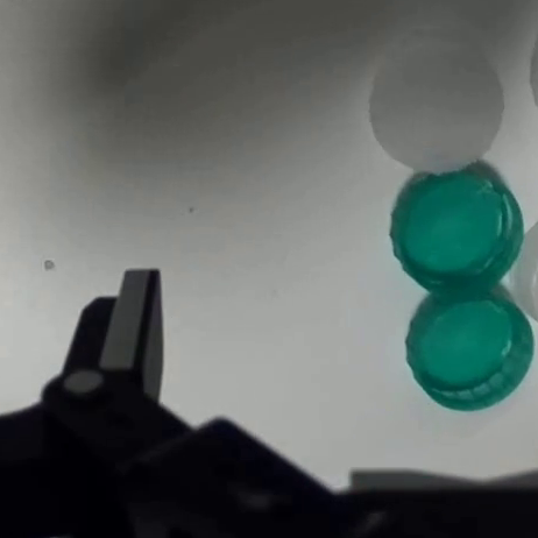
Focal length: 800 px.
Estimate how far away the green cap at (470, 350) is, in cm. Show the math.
Real size: about 4.1 cm
Edges: (406, 355), (532, 346)
Apparent size = sqrt((532 - 406)^2 + (355 - 346)^2) = 126 px
Depth = focal length * real size / apparent size = 800 * 4.1 / 126 = 26.0 cm
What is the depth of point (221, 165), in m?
0.239
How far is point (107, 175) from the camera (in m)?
0.234
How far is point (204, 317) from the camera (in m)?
0.250
